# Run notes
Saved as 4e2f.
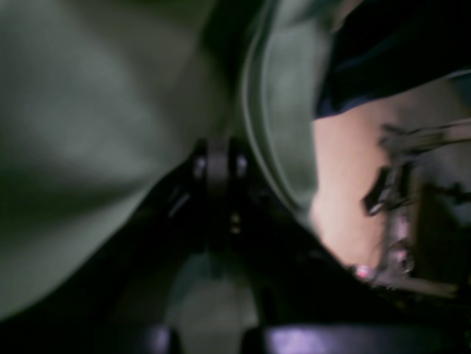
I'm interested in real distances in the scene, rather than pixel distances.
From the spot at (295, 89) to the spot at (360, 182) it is 1.64 meters.
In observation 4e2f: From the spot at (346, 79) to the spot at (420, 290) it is 1.41 meters.
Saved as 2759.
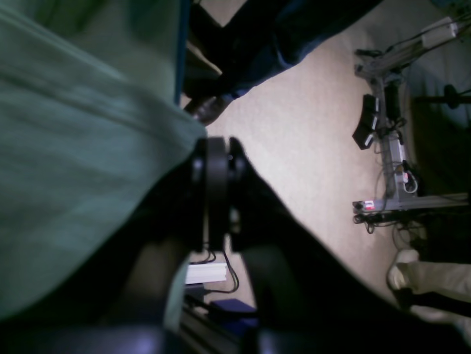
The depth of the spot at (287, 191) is 1.24 meters.
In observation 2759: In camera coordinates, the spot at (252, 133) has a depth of 1.18 meters.
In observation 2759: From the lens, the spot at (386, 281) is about 1.59 meters away.
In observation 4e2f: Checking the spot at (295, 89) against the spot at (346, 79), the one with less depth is the spot at (295, 89).
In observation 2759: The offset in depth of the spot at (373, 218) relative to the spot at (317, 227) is 0.22 meters.
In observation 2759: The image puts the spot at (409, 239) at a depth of 1.76 meters.
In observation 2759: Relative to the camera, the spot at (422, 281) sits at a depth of 1.49 meters.
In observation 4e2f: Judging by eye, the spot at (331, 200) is 1.47 meters from the camera.
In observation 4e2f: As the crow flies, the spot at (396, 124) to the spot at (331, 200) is 0.92 meters.
